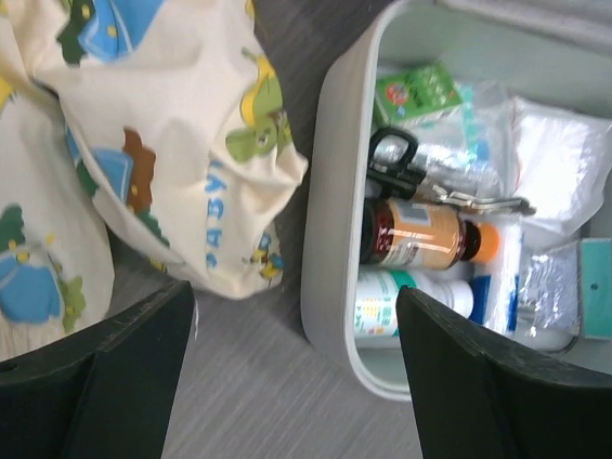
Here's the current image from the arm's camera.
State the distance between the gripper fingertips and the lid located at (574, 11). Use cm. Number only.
23.6
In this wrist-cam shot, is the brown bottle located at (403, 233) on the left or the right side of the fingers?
right
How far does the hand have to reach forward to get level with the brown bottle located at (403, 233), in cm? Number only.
9.0
